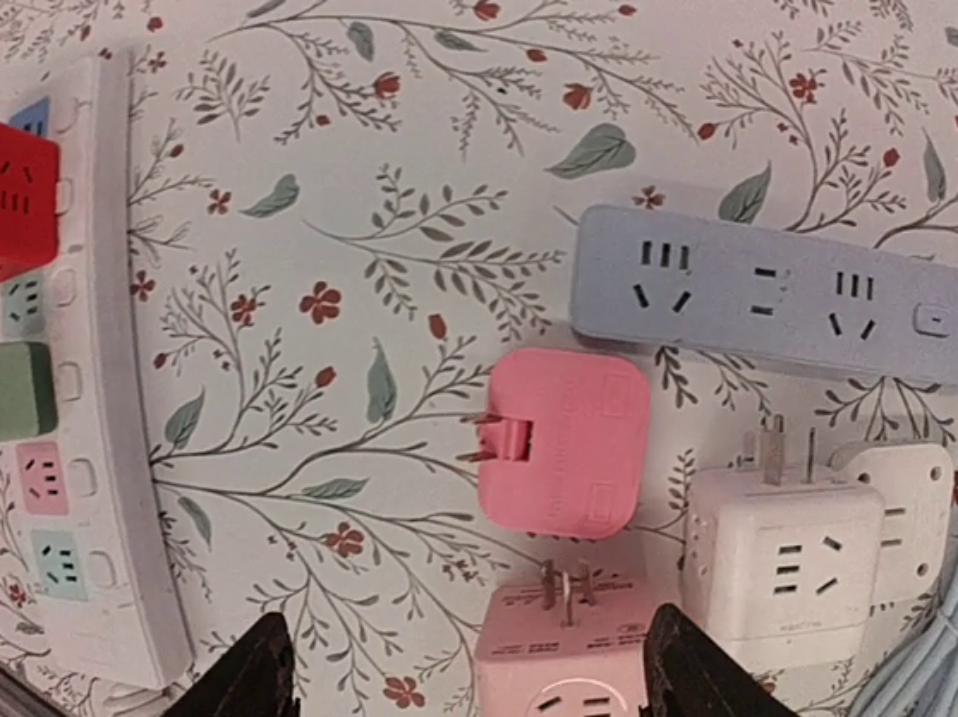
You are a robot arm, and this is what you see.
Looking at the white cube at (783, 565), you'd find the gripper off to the left in this shot.
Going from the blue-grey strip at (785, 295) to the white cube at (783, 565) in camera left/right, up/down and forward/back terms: 13 mm left, 80 mm down and 28 mm back.
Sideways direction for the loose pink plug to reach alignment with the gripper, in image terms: left.
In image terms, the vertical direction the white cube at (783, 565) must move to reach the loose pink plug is up.
